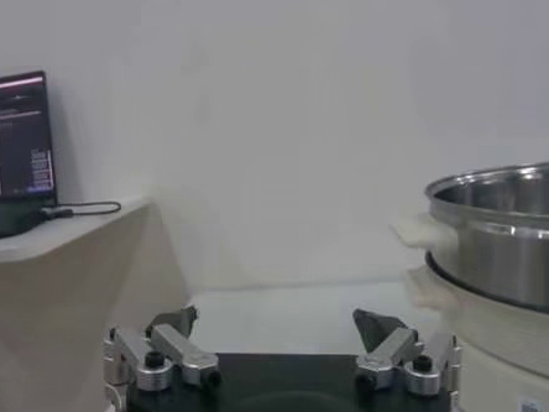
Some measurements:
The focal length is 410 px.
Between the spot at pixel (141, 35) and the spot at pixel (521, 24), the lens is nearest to the spot at pixel (521, 24).
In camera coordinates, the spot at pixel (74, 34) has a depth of 79.8 centimeters.
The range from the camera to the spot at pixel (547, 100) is 68.2 centimeters.
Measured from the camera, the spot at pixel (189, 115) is 78.3 centimeters away.
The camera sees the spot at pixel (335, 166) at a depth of 75.3 centimeters.
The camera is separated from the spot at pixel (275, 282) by 79.7 centimeters.
